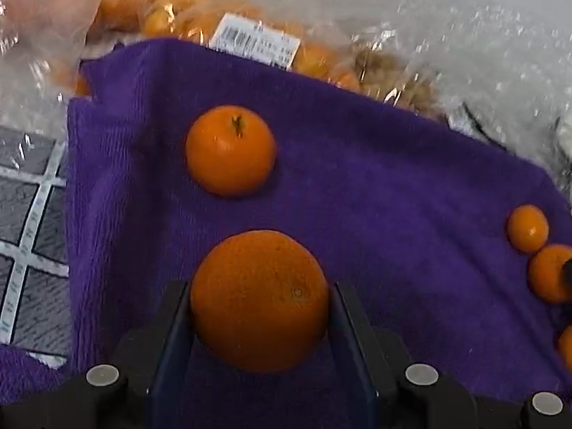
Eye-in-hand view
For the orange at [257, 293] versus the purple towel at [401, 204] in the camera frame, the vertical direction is down.
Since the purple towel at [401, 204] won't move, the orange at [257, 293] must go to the right in the image to meet it.
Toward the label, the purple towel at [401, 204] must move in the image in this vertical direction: up.
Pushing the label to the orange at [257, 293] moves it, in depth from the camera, closer
